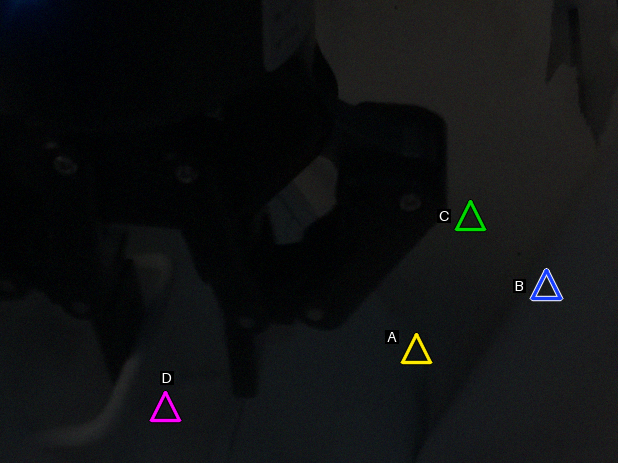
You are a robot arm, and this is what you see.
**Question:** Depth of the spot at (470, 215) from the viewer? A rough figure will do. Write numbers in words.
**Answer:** six hundred eleven millimetres

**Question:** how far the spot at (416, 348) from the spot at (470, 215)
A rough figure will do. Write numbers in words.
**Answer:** one hundred twenty-six millimetres

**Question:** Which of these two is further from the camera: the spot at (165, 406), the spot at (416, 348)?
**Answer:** the spot at (416, 348)

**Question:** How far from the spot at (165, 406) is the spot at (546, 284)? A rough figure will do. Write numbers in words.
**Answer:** two hundred ninety-three millimetres

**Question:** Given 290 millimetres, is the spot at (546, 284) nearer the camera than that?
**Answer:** no

